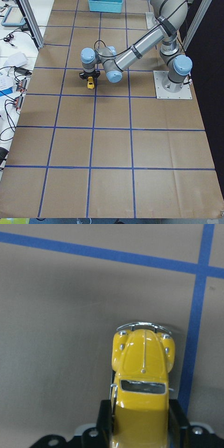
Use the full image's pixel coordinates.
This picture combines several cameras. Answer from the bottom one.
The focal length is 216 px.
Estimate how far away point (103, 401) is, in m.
0.154
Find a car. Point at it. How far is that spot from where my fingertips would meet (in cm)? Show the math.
Where the fingertips would meet: pixel (138, 414), depth ≈ 16.0 cm
Car: pixel (142, 378), depth ≈ 14.4 cm
Forward = object depth − fingertip depth = 14.4 − 16.0 = -1.6 cm
Right of the fingertips ≈ 0.2 cm
Down from the fingertips ≈ -3.0 cm
Total distance = √(forward² + right² + down²) = √((-1.6)² + 0.2² + (-3.0)²) = 3.4 cm
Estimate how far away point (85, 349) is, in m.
0.195
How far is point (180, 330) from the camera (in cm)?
19.5
